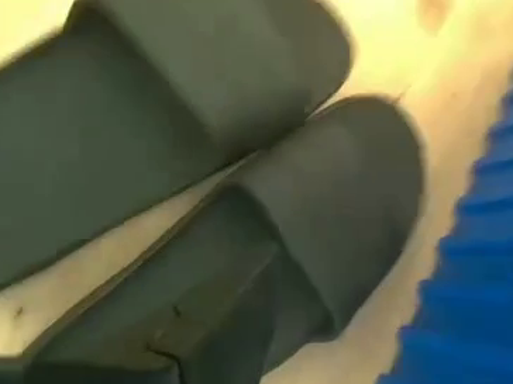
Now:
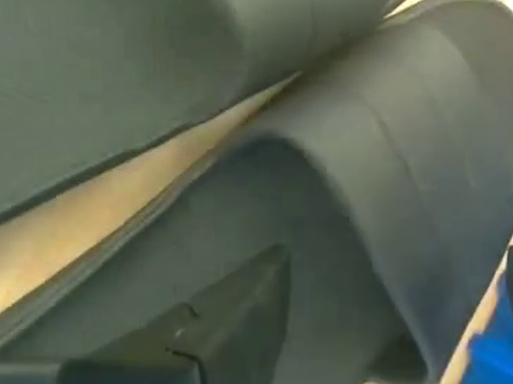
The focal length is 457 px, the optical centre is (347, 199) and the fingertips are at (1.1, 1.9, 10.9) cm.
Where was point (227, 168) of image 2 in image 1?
[211, 208]
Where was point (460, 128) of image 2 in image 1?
[356, 179]
